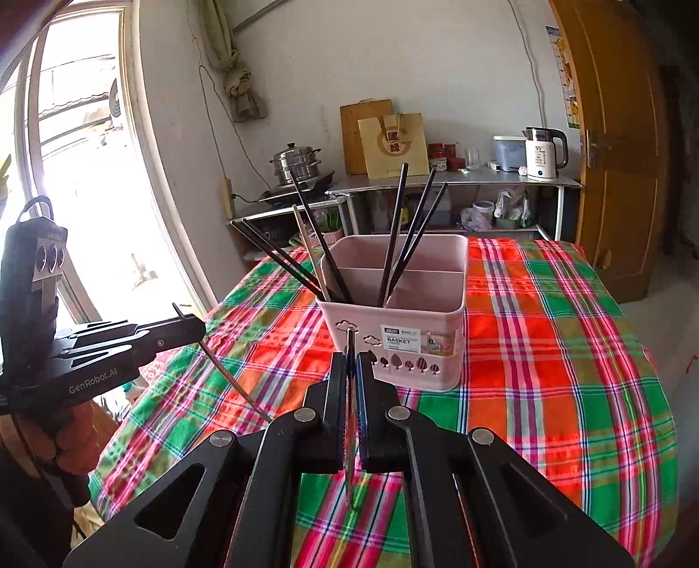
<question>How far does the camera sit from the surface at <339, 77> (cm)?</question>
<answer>It's roughly 119.9 cm from the lens.</answer>
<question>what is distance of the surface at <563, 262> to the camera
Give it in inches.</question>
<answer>15.5 in.</answer>
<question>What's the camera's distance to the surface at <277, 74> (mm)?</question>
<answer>About 1242 mm.</answer>
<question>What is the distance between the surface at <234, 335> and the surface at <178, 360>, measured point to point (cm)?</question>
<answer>Close to 11.8 cm.</answer>
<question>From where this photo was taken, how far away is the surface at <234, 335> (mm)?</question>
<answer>Roughly 427 mm from the viewpoint.</answer>
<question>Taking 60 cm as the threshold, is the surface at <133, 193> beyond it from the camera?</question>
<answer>Yes</answer>
